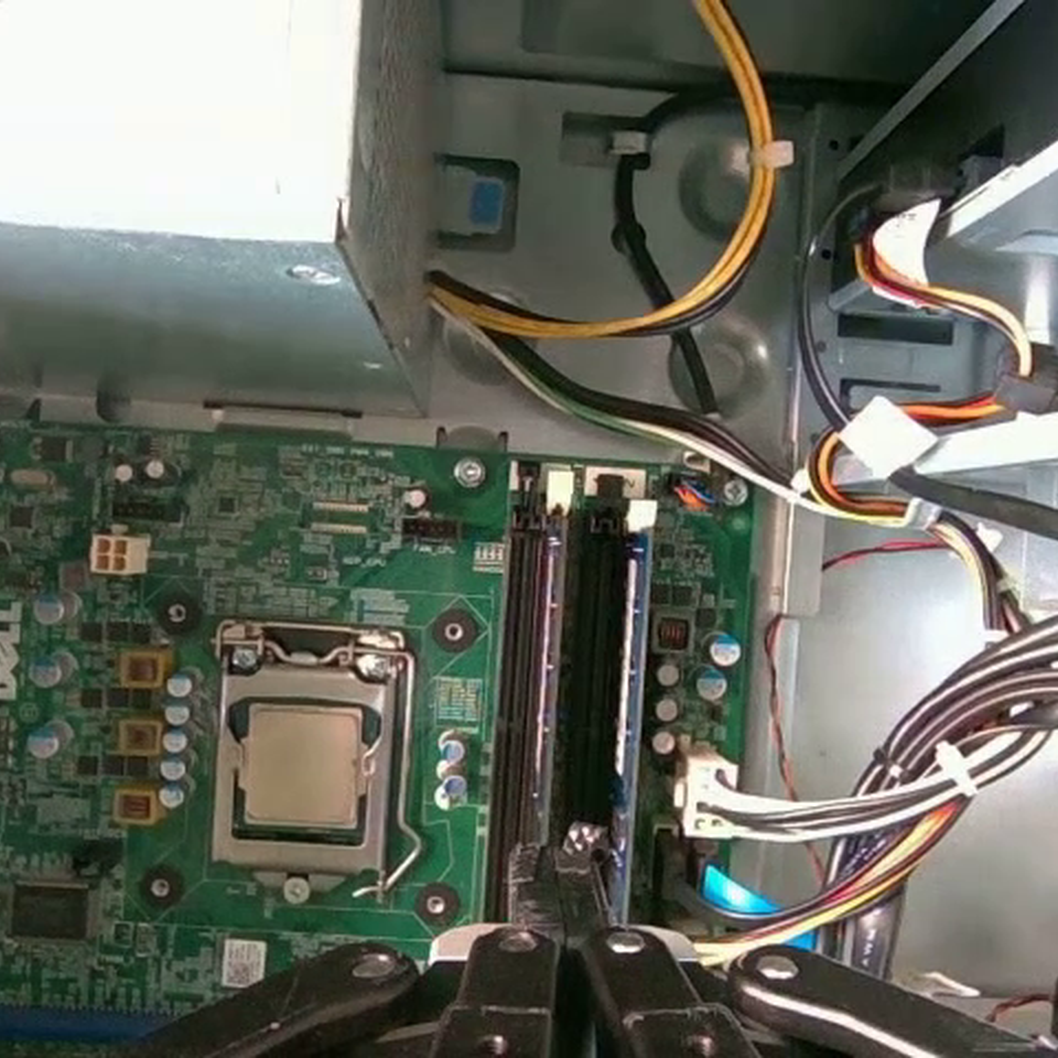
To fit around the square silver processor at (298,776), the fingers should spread 3.1 cm.
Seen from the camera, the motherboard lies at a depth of 23.6 cm.
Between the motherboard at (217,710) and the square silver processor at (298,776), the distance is 2.9 cm.
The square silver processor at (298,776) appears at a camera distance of 23.3 cm.
